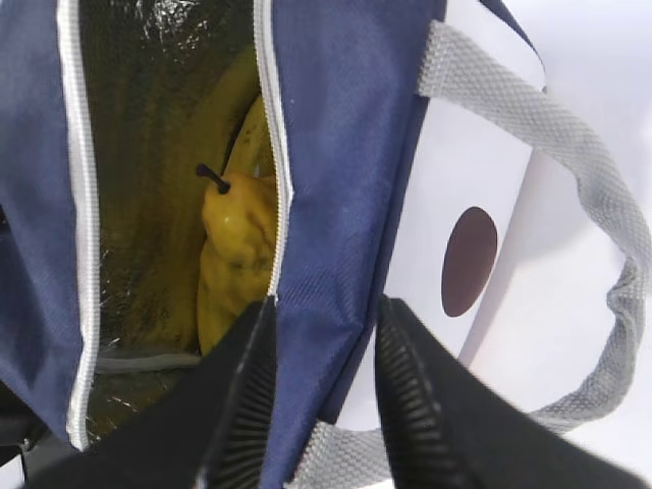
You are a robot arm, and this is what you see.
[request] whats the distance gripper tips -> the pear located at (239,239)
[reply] 4 in
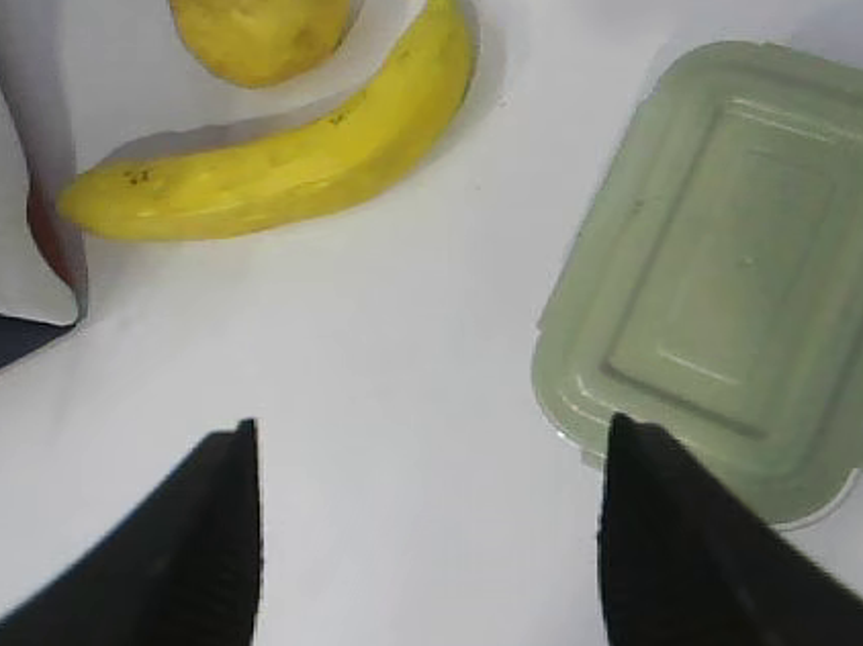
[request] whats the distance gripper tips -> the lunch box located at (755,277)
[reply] 9 in
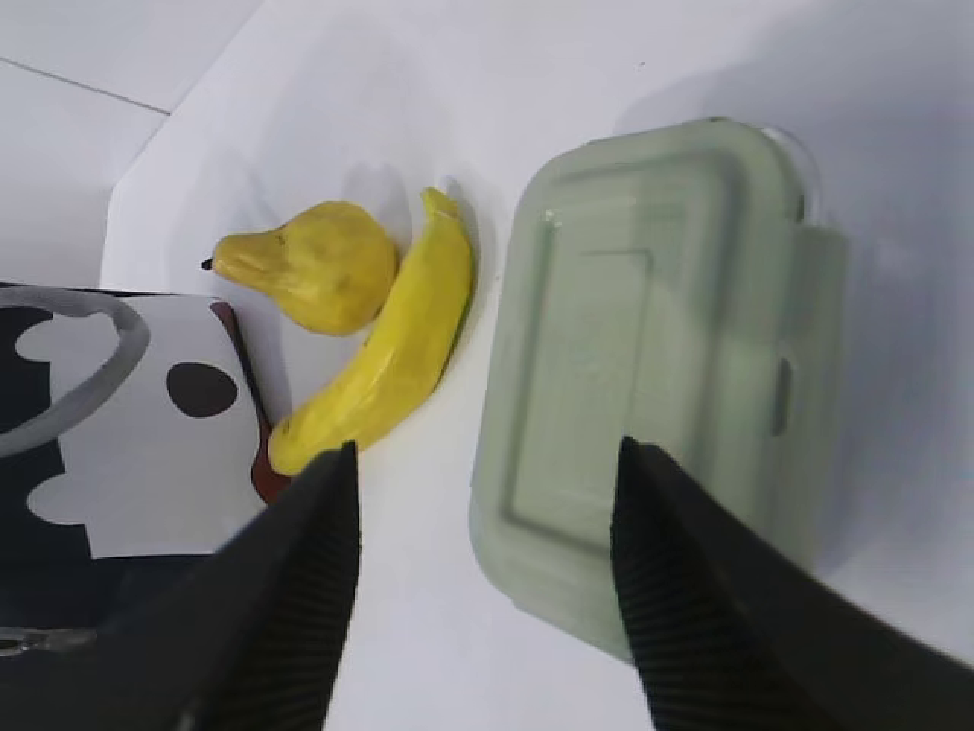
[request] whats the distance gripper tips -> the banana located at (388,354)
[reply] 9 in
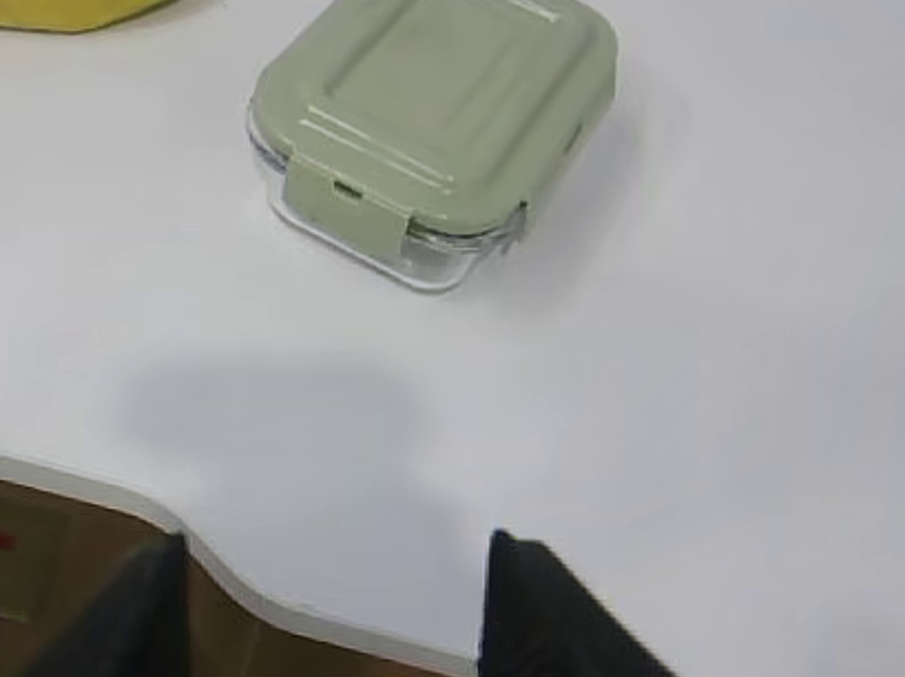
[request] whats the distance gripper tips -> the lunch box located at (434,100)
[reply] 12 in
